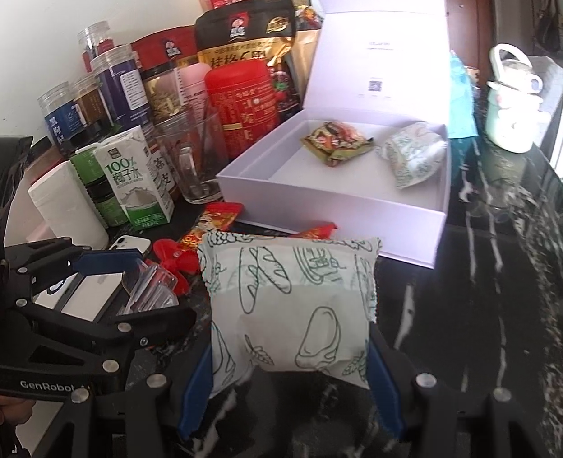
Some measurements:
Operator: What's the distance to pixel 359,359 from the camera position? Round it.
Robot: Close to 0.09m.
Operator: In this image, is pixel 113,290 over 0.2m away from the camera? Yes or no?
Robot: yes
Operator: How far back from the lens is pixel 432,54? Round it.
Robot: Roughly 0.32m.
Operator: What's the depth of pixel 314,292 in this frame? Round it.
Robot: Somewhere near 0.10m.
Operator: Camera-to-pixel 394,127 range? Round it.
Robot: Pixel 394,127 sits about 0.36m away.
